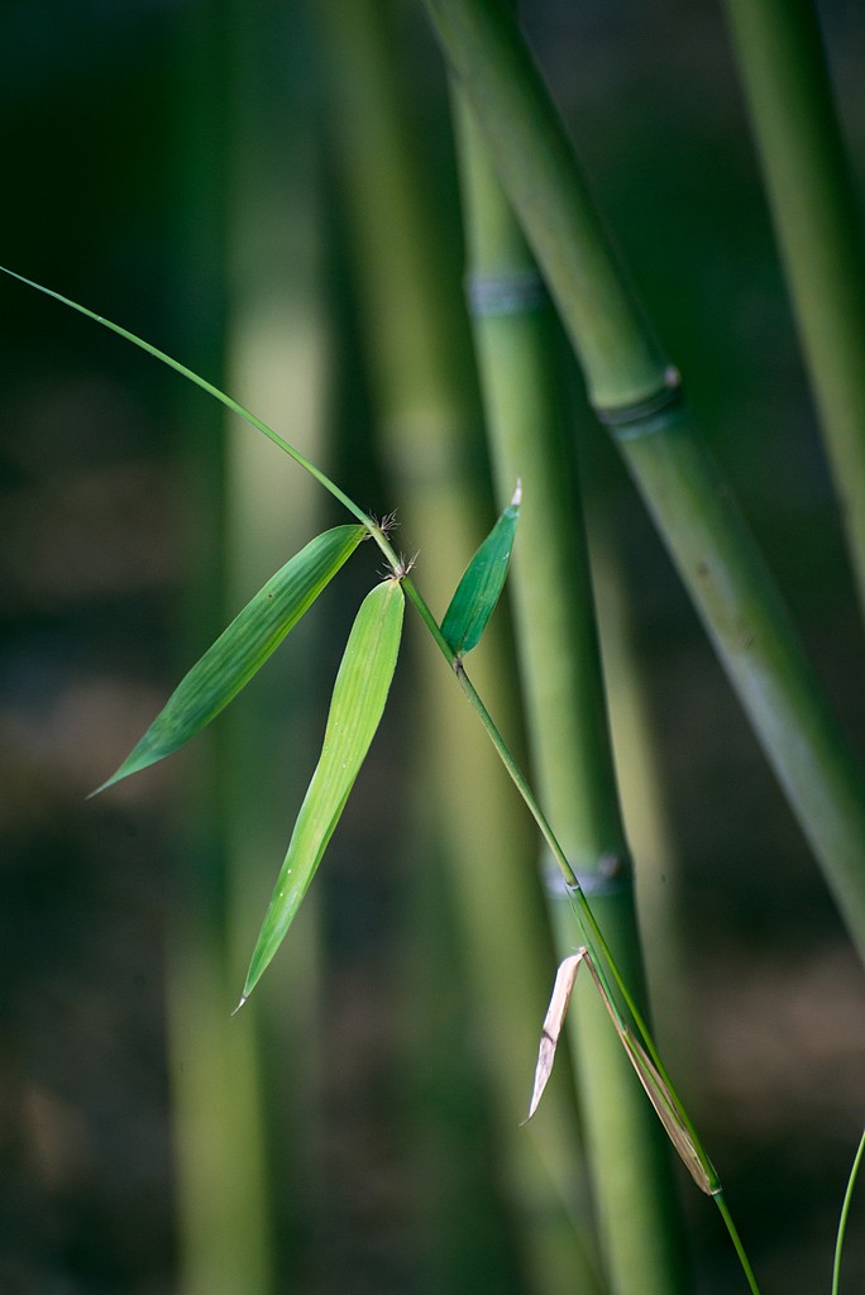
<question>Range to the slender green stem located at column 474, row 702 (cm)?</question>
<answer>~38.2cm</answer>
